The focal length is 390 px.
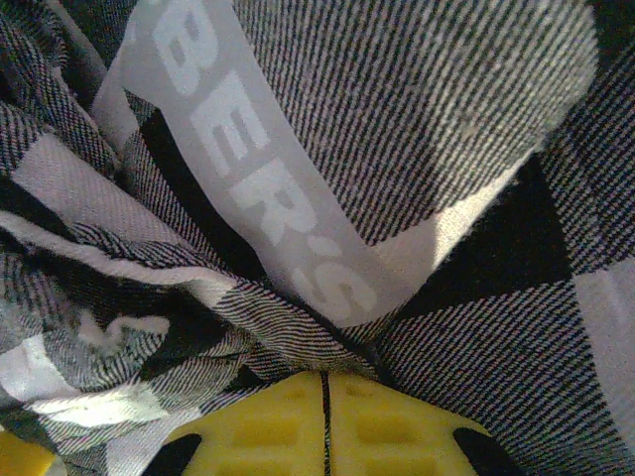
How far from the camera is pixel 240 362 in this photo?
9.3cm

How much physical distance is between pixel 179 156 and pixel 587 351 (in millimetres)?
89

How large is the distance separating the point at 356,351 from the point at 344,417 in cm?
1.8

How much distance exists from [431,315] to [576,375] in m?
0.03

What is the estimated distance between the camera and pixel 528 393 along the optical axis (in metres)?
0.07

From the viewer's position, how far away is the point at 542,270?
0.209 feet

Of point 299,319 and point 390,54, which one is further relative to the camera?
point 299,319

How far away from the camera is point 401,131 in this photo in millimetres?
62

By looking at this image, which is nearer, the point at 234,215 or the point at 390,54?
the point at 390,54

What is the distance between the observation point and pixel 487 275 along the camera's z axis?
0.224ft

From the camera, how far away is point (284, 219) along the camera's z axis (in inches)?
3.03

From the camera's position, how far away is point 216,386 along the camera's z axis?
92mm

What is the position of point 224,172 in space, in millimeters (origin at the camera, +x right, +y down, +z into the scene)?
(-20, -14, 81)

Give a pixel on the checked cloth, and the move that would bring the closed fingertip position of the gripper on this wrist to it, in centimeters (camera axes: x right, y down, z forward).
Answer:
(446,119), offset (1.8, -5.5, -3.4)

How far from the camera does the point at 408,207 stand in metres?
0.07

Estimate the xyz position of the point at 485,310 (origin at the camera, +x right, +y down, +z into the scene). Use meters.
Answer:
(0.030, 0.013, 0.069)

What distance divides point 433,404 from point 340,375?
2.0 cm
